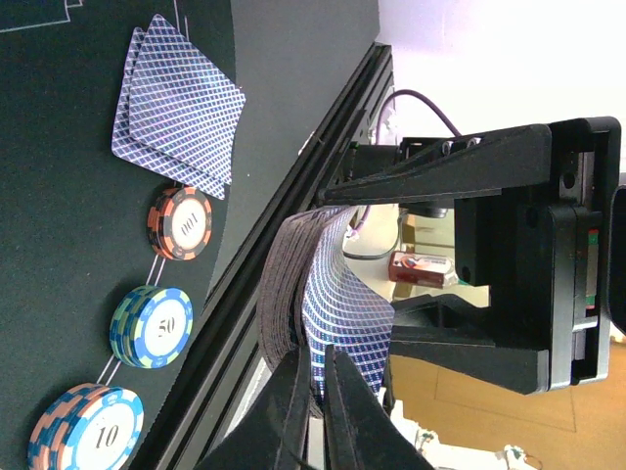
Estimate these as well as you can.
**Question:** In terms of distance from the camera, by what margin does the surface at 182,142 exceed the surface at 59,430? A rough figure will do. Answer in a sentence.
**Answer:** It's 56 mm farther away.

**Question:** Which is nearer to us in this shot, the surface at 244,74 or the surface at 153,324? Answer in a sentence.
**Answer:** The surface at 153,324 is the nearer one.

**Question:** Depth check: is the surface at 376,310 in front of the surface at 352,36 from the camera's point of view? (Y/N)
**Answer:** Y

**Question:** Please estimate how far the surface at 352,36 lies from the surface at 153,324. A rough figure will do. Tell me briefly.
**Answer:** Around 426 mm.

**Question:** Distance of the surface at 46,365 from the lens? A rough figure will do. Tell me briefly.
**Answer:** Roughly 153 mm from the viewpoint.

